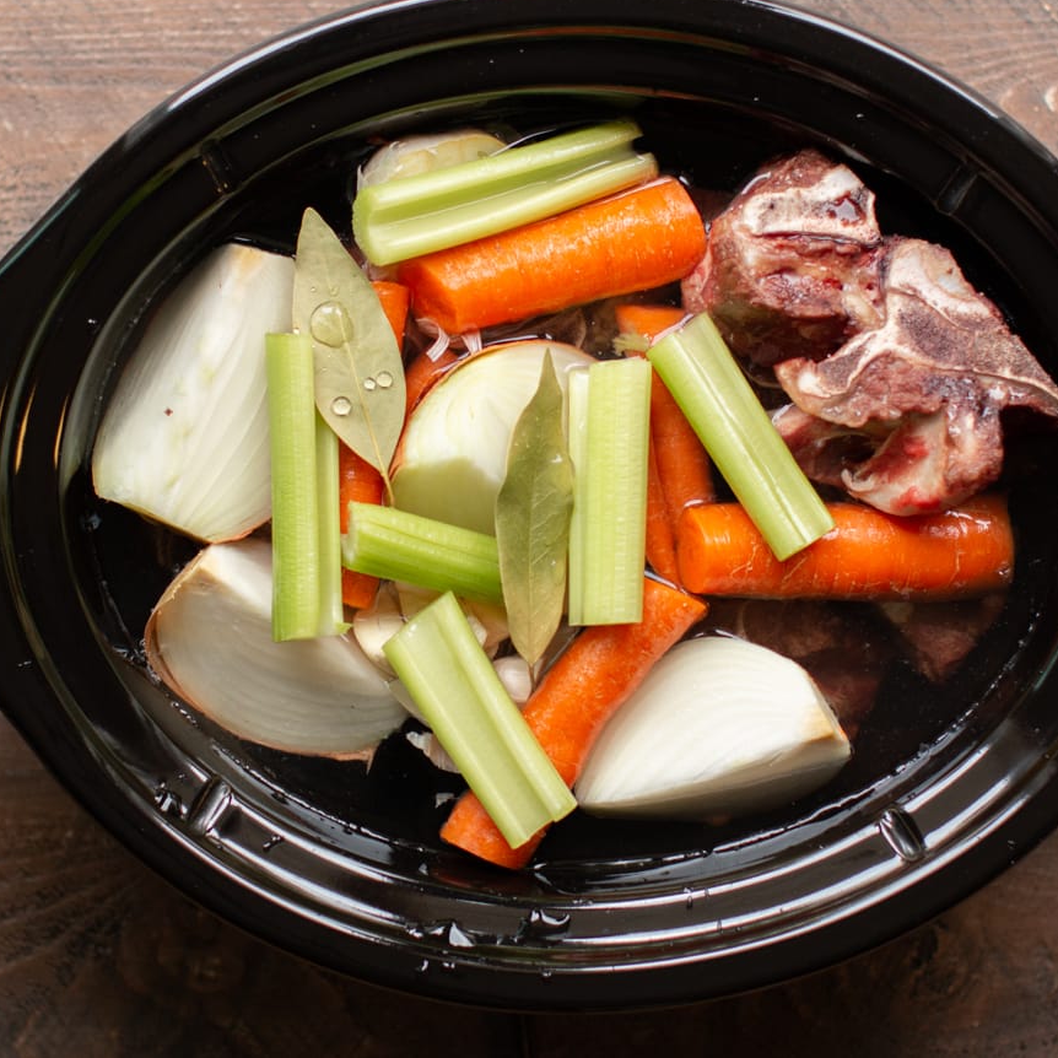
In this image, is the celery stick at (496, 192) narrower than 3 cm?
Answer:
Yep.
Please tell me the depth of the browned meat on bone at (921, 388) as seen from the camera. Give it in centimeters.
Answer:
45.8 cm.
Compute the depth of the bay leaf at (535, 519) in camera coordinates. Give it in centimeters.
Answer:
45.5 cm.
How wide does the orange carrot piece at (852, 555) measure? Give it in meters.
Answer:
0.026 m.
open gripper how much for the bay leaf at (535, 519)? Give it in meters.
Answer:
0.020 m.
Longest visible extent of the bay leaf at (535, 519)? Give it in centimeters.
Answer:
8.3 cm.
